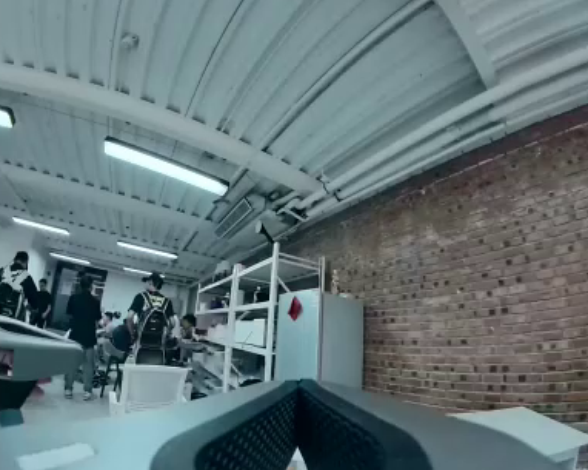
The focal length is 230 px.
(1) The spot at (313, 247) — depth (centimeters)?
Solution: In this image, the depth of the spot at (313, 247) is roughly 276.8 cm.
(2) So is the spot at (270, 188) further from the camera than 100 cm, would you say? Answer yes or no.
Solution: yes
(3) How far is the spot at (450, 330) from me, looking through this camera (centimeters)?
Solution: Looking through the camera, the spot at (450, 330) is about 127.6 cm away.
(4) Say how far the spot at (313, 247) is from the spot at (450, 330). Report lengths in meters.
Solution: Going straight from the spot at (313, 247) to the spot at (450, 330) covers 1.760 m.
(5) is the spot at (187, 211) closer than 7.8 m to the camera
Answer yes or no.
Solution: yes
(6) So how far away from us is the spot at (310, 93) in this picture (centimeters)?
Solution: The distance from the camera to the spot at (310, 93) is 166.1 cm.
